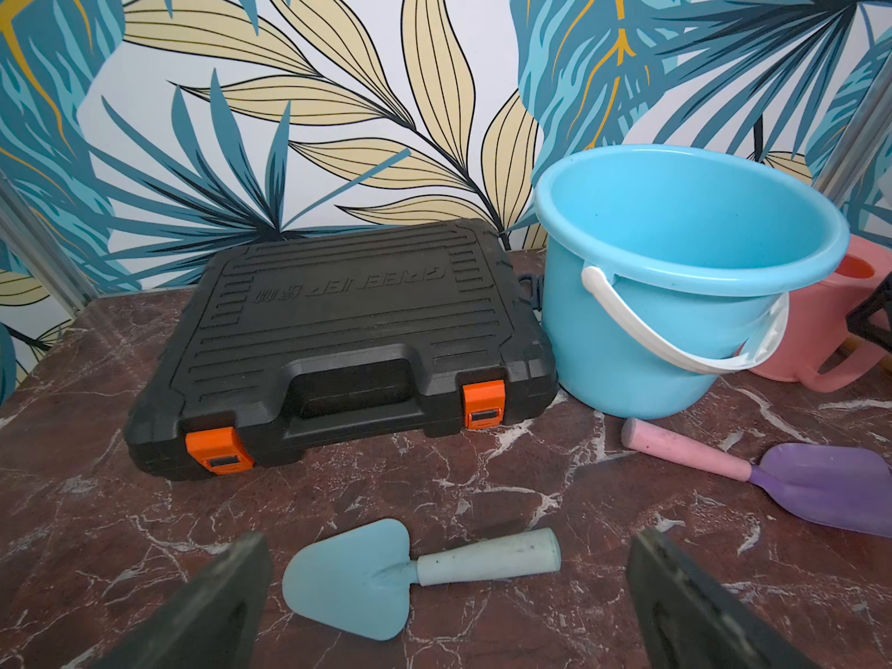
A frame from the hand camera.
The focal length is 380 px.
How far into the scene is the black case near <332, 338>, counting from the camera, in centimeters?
It's roughly 35.4 cm from the lens.

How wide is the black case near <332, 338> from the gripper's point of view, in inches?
It measures about 13.8 in.

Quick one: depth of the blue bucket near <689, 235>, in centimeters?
Its depth is about 38.6 cm.

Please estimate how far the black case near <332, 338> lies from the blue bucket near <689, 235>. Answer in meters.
Estimated: 0.372 m.

